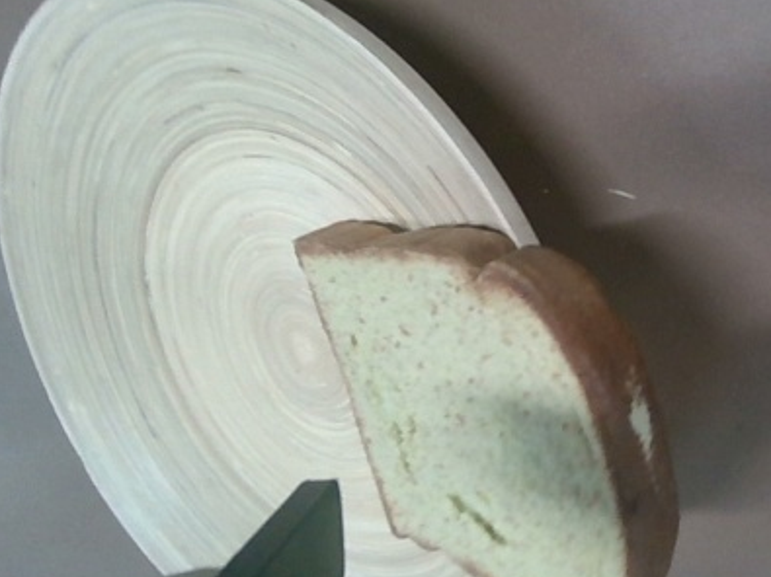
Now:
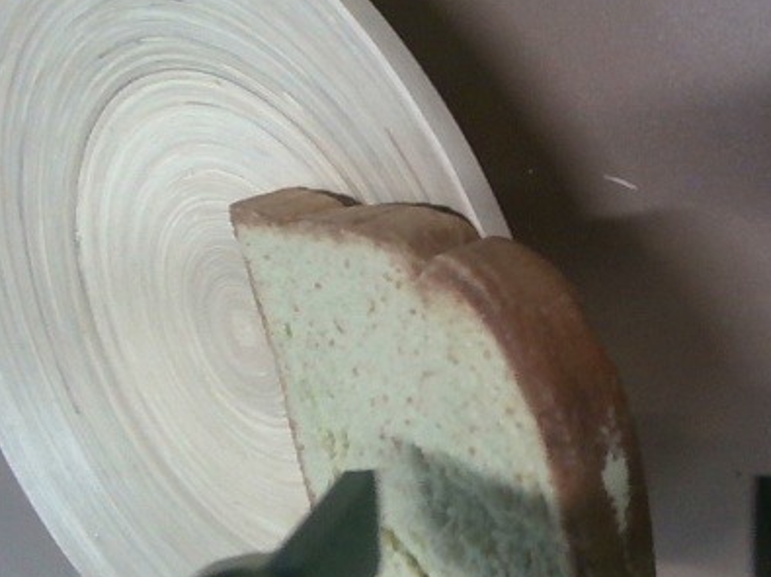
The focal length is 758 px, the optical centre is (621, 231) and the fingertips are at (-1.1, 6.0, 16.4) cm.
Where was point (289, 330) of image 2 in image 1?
[355, 340]
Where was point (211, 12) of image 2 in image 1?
[268, 80]
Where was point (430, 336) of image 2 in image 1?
[487, 326]
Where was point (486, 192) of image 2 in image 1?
[517, 210]
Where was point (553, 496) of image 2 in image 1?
[594, 436]
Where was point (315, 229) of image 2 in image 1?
[380, 252]
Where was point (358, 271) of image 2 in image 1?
[421, 283]
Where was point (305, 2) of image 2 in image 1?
[356, 70]
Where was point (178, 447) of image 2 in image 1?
[248, 459]
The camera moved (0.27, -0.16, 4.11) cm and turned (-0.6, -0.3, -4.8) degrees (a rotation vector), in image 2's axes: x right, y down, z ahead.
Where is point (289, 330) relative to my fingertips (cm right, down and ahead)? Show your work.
Same point in image 1: (355, 340)
Lens distortion: small
Without the rotation = (355, 340) rotated by (0.6, 0.3, 4.8) degrees = (352, 309)
Shift in x = 352 - 289 = 63 px
Pixels from centre = 352 - 621 = -269 px
Depth = (focal length * move right - pixels from centre * move ahead) / shift = (758 * 0.27 - (-269) * 4.11) / 63 = (204.66 - (-1105.59)) / 63 = 1310.25 / 63 = 20.8 cm
Right of the camera = (x - centre x) * depth / focal length = (289 - 621) * 20.8 / 758 = -9.1 cm
Down from the camera = (y - centre y) * depth / focal length = (330 - 231) * 20.8 / 758 = 2.7 cm
Offset = (right, down, depth) - fingertips = (-9.1, 2.7, 20.8) - (-1.1, 6.0, 16.4) = (-8.0, -3.3, 4.4) cm
Is that point where the fingertips would close? no
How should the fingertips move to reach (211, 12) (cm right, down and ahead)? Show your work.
Same point in image 1: (268, 80)
Lens distortion: small
Without the rotation = (268, 80) rotated by (0.6, 0.3, 4.8) degrees = (286, 43)
Shift in x = 286 - 211 = 75 px
Pixels from centre = 286 - 621 = -335 px
Depth = (focal length * move right - pixels from centre * move ahead) / shift = (758 * 0.27 - (-335) * 4.11) / 75 = (204.66 - (-1376.85)) / 75 = 1581.51 / 75 = 21.1 cm
Right of the camera = (x - centre x) * depth / focal length = (211 - 621) * 21.1 / 758 = -11.4 cm
Down from the camera = (y - centre y) * depth / focal length = (12 - 231) * 21.1 / 758 = -6.1 cm
Offset = (right, down, depth) - fingertips = (-11.4, -6.1, 21.1) - (-1.1, 6.0, 16.4) = (-10.3, -12.1, 4.7) cm
Is that point where the fingertips would close? no
